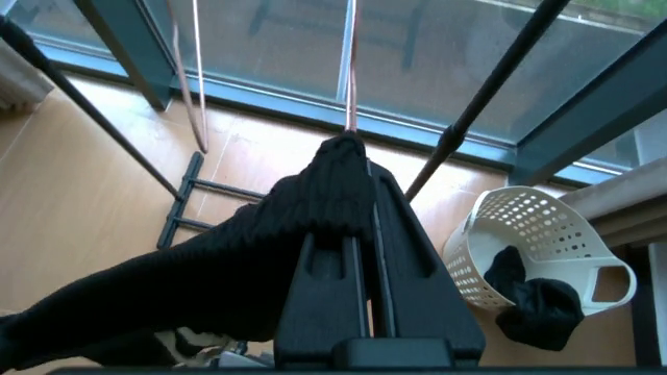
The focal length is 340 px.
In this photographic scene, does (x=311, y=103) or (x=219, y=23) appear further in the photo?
(x=311, y=103)

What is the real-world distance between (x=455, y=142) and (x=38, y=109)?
66.54 inches

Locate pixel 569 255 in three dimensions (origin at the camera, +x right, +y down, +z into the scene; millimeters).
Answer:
(761, 213, 1085)

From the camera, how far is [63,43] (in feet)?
4.740

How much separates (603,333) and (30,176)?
87.36 inches

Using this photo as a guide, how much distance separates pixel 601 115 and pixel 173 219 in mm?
1406

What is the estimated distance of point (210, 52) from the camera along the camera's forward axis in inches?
51.53

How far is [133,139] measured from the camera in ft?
4.521

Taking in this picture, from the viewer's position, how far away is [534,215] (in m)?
1.149

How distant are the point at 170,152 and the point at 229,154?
0.785 ft

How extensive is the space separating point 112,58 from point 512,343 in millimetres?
1941

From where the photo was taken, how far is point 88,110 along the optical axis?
2.397ft

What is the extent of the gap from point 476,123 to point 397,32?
20.79 inches

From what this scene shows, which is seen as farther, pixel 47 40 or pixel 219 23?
pixel 47 40

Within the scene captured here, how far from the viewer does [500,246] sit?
1299 mm

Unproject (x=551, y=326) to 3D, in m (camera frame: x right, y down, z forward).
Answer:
(0.586, 0.367, 0.904)

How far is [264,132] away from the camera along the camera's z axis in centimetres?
142.0

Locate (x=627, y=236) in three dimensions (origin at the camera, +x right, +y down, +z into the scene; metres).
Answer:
(0.995, 0.160, 1.138)

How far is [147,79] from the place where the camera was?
1259 millimetres

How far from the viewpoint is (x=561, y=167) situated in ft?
3.746

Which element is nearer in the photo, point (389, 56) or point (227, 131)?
point (389, 56)
